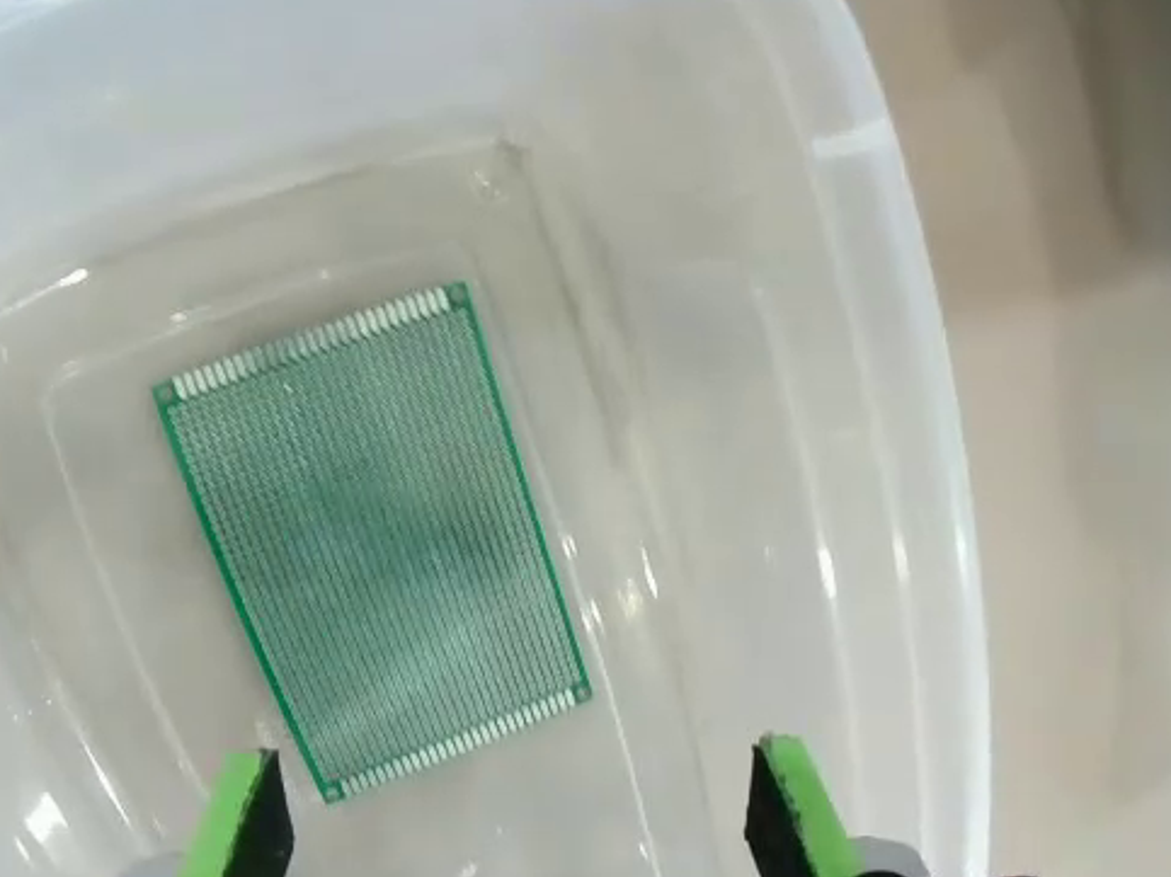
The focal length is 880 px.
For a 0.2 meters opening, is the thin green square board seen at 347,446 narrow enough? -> Yes.
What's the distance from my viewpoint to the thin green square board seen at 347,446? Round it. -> 21 centimeters.
